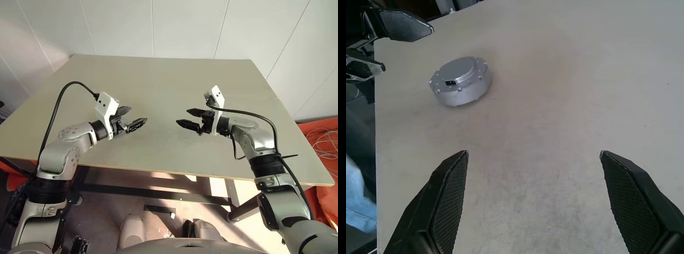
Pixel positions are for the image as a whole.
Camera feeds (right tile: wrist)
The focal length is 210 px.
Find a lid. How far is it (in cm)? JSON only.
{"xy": [463, 70], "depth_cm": 30.6}
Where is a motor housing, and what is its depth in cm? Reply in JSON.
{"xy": [458, 81], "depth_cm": 29.9}
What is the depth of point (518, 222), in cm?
18.3
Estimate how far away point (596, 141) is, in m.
0.225
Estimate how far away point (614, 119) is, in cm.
24.1
